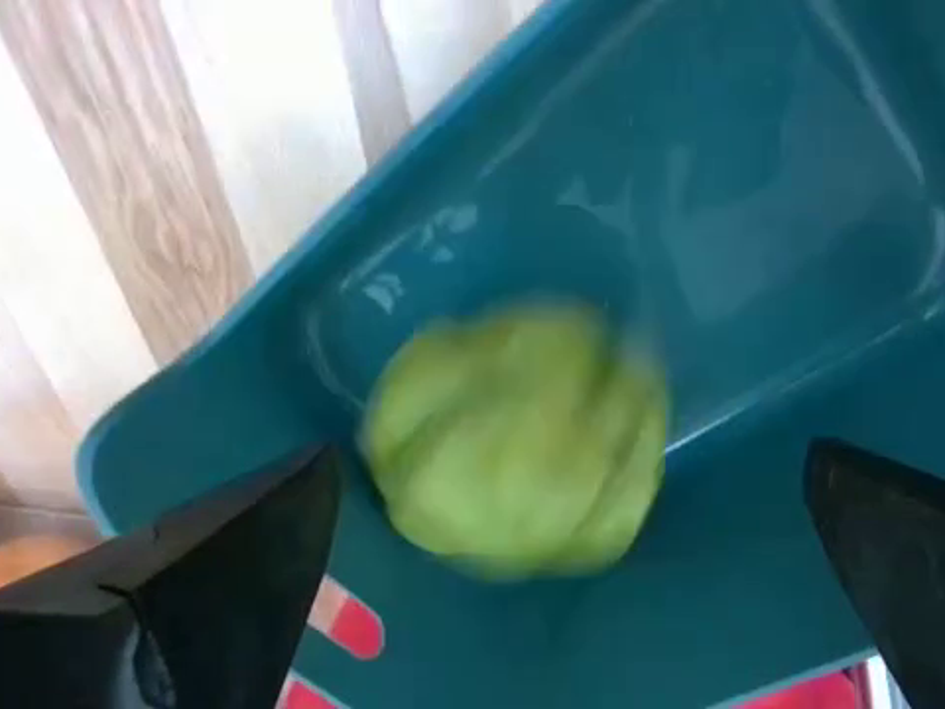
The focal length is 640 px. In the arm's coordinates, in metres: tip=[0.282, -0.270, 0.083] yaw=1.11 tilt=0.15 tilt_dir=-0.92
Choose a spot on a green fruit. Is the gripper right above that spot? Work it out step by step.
Green fruit: at (518, 430)
Where the gripper would land: (571, 372)
Offset right in the image ≈ -0.011 m
Offset up in the image ≈ -0.009 m
Image right, in the arm's axes = (cos(yaw), sin(yaw)) = (cos(1.11), sin(1.11)) = (0.445, 0.896)
Image up, in the arm's axes = (-sin(yaw), cos(yaw)) = (-0.896, 0.445)
Move = offset right × image right + offset up × image up = -0.011 × (0.445, 0.896) + (-0.009) × (-0.896, 0.445) = (0.003, -0.014) m
New position = tip + move = (0.282, -0.270) + (0.003, -0.014) = (0.285, -0.284) m
Length of the move = √(0.003² + (-0.014)²) = 0.014 m
Lined up (within 0.02 m)? 0.014 < 0.02, so yes
